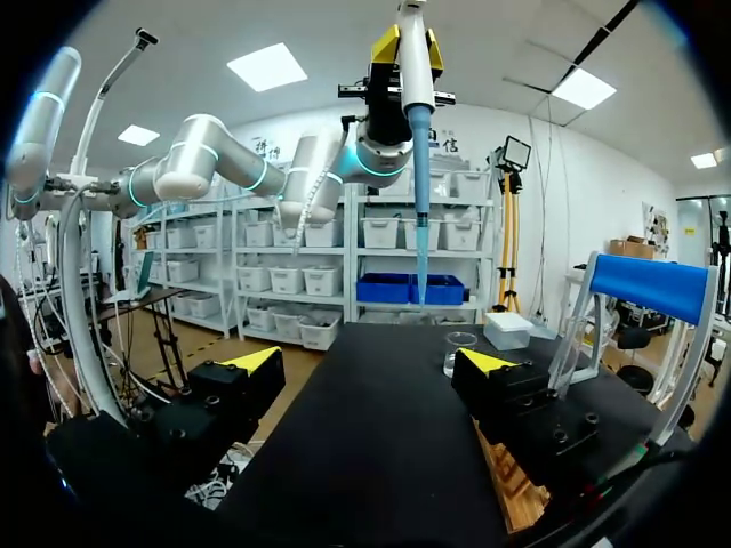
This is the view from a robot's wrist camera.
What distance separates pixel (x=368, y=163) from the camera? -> Maybe 37.8 cm.
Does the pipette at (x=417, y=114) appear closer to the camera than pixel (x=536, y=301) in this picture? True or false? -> True
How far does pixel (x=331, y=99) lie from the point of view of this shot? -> Approximately 223.4 cm.
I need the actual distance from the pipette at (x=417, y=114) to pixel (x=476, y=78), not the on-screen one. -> Somewhere around 245.7 cm.
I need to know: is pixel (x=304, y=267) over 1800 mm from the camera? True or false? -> True
